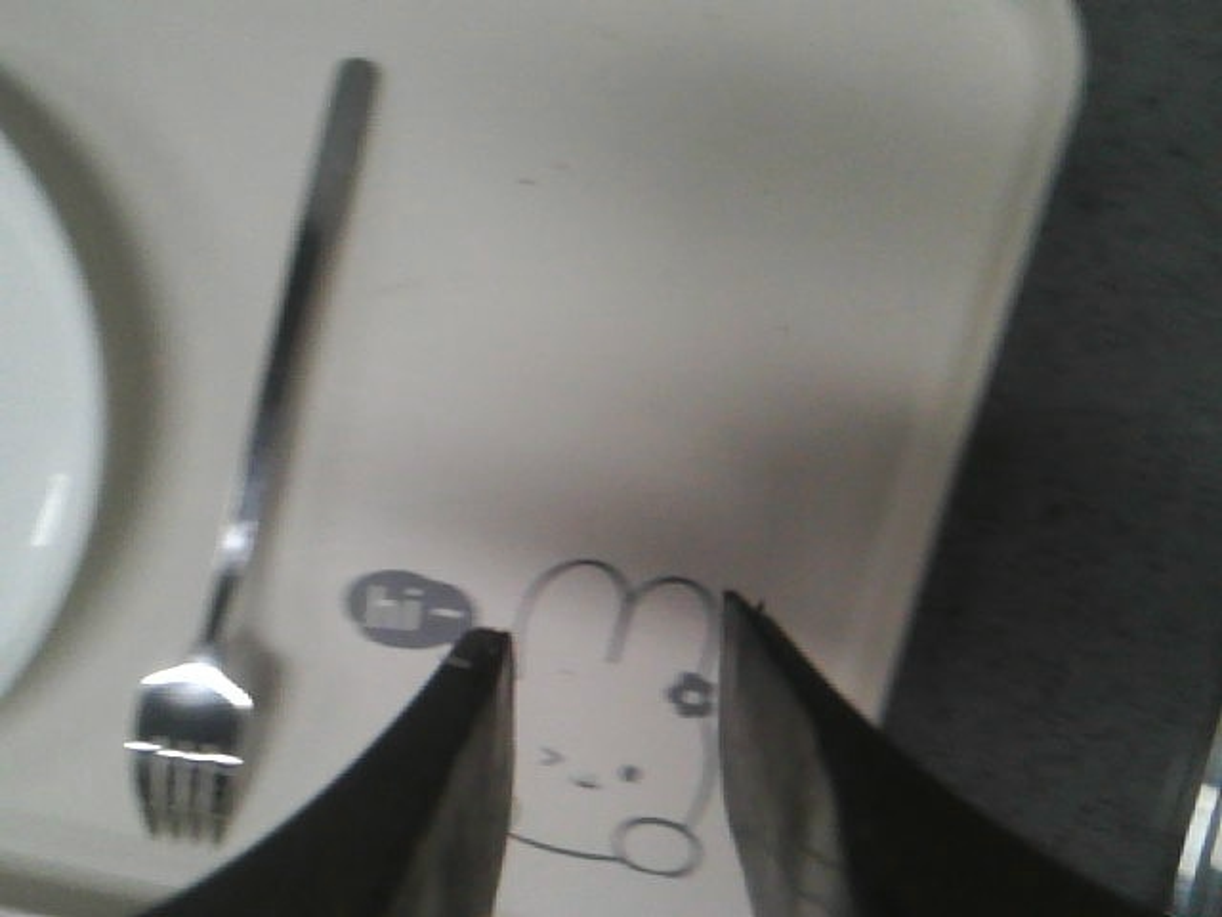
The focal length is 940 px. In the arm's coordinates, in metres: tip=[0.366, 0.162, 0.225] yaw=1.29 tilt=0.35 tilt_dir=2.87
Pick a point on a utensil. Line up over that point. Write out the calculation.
Utensil: pixel (193, 711)
Where the gripper would land: (628, 568)
Offset right in the image ≈ -0.096 m
Offset up in the image ≈ -0.026 m
Image right, in the arm's axes = (cos(yaw), sin(yaw)) = (cos(1.29), sin(1.29)) = (0.277, 0.961)
Image up, in the arm's axes = (-sin(yaw), cos(yaw)) = (-0.961, 0.277)
Move = offset right × image right + offset up × image up = -0.096 × (0.277, 0.961) + (-0.026) × (-0.961, 0.277) = (-0.002, -0.099) m
Goal = tip + move = (0.366, 0.162) + (-0.002, -0.099) = (0.364, 0.063) m
Distance to move = √((-0.002)² + (-0.099)²) = 0.099 m
Lined up to begin with (within 0.02 m)? 0.099 ≥ 0.02, so no
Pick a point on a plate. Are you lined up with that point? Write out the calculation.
Plate: pixel (52, 400)
Where the gripper would land: (628, 568)
Offset right in the image ≈ -0.126 m
Offset up in the image ≈ 0.044 m
Image right, in the arm's axes = (cos(yaw), sin(yaw)) = (cos(1.29), sin(1.29)) = (0.277, 0.961)
Image up, in the arm's axes = (-sin(yaw), cos(yaw)) = (-0.961, 0.277)
Move = offset right × image right + offset up × image up = -0.126 × (0.277, 0.961) + 0.044 × (-0.961, 0.277) = (-0.077, -0.109) m
Goal = tip + move = (0.366, 0.162) + (-0.077, -0.109) = (0.289, 0.053) m
Distance to move = √((-0.077)² + (-0.109)²) = 0.133 m
Lined up (within 0.02 m)? 0.133 ≥ 0.02, so no
